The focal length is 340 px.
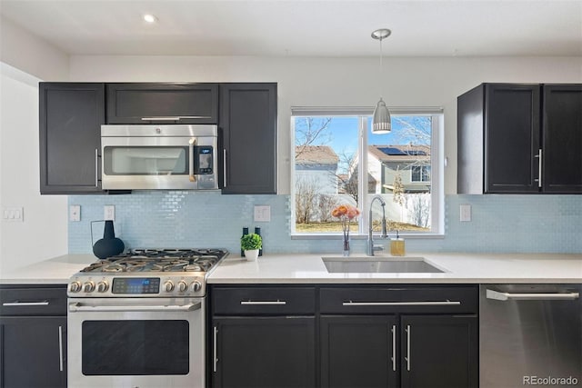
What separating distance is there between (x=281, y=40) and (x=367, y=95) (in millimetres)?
773

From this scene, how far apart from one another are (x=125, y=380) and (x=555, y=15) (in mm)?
3228

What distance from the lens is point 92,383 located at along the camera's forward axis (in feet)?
6.03

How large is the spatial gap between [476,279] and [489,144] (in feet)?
2.99

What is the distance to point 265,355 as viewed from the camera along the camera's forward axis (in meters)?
1.87

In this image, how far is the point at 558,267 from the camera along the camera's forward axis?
82.9 inches

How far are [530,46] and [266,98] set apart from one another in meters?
1.93

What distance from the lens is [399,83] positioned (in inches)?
102

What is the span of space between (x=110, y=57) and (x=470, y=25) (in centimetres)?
255

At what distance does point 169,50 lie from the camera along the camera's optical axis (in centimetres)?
248

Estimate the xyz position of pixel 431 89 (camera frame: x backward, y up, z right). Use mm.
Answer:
(-2586, 804, 1080)

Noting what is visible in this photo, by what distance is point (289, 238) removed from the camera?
260cm

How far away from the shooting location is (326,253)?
8.45 feet

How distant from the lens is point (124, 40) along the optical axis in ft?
7.66

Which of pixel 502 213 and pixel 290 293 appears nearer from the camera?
pixel 290 293

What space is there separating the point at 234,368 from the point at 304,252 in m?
0.99

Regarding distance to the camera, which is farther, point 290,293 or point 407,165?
point 407,165

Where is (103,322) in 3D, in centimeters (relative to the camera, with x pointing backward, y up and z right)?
(-183, -70, -102)

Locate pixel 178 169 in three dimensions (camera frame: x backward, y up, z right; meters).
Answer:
(-2.16, 0.16, -0.72)

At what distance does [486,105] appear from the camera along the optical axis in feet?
7.24
